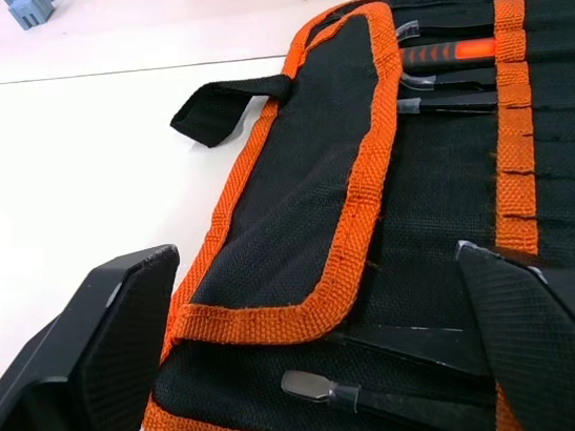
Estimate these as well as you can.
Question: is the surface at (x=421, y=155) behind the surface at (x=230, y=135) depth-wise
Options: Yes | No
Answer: No

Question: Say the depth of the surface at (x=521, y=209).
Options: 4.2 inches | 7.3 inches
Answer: 4.2 inches

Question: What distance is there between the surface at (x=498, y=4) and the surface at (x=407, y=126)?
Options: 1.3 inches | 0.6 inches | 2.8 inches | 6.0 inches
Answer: 2.8 inches

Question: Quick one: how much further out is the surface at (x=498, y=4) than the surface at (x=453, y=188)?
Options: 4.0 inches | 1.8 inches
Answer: 1.8 inches

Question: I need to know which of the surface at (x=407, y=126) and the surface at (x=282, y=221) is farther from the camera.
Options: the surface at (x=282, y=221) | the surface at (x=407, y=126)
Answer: the surface at (x=407, y=126)

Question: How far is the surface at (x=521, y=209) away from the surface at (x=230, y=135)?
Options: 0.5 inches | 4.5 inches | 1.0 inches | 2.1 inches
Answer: 4.5 inches

